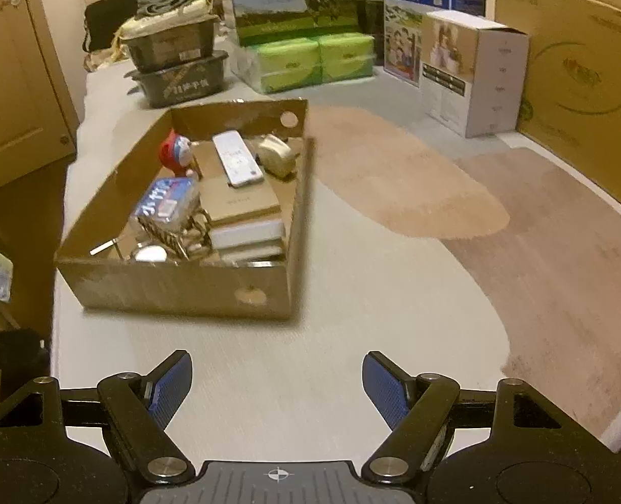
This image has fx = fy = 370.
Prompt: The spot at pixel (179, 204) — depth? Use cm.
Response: roughly 38.8 cm

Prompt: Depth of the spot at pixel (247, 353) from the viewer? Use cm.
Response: roughly 28.9 cm

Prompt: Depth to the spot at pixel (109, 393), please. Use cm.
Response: roughly 7.6 cm

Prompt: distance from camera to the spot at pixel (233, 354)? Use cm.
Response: roughly 28.8 cm

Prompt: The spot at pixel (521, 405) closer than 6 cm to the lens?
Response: nope

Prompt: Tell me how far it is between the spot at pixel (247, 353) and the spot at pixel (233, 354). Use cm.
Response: roughly 1.1 cm

